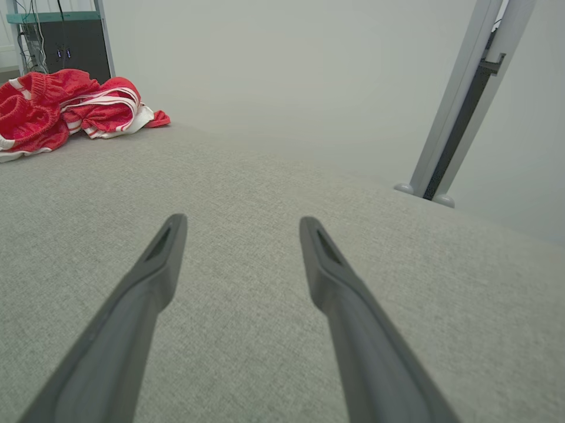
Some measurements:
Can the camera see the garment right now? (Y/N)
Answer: Y
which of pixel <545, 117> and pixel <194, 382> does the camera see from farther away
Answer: pixel <545, 117>
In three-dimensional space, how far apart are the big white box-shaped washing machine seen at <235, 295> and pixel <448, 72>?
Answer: big white box-shaped washing machine not visible
